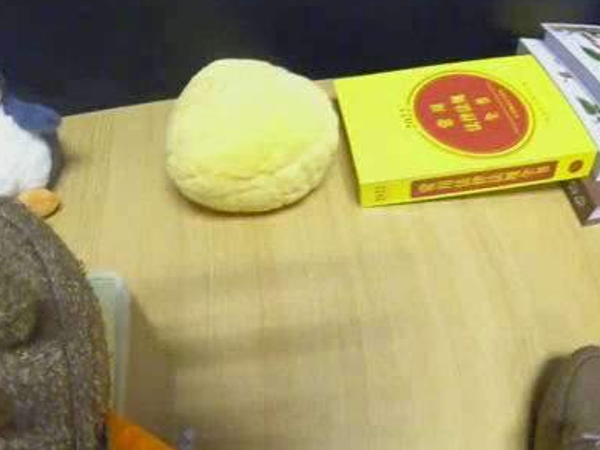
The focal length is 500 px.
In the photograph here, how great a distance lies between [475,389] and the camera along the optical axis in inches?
15.49

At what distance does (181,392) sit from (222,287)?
0.383 ft

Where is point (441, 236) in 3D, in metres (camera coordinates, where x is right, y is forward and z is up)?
(0.145, 0.496, -0.013)

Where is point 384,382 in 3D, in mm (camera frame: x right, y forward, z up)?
(79, 399, -143)

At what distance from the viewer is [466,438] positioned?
14.35 inches

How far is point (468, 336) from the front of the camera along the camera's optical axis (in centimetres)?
42.6

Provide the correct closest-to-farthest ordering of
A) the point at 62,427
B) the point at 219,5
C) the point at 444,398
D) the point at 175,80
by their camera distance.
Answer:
the point at 62,427, the point at 444,398, the point at 219,5, the point at 175,80

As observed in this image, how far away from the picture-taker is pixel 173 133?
46.2 centimetres

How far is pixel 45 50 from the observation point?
2.063 ft

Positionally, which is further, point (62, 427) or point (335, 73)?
point (335, 73)

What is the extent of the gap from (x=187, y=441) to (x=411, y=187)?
1.079ft

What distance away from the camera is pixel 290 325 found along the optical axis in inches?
17.01

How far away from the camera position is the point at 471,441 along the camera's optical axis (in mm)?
363

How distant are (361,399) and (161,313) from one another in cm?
19.7

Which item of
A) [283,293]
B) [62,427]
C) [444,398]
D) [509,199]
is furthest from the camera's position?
[509,199]

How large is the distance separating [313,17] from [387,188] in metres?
0.307

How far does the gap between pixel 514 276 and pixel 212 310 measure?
295 mm

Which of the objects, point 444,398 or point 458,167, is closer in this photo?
point 444,398

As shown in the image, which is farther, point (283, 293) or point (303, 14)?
point (303, 14)

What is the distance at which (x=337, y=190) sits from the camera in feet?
1.735

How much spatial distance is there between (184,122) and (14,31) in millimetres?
384

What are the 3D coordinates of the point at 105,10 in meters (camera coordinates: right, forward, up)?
(-0.236, 0.588, 0.335)

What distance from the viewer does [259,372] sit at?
0.402 metres
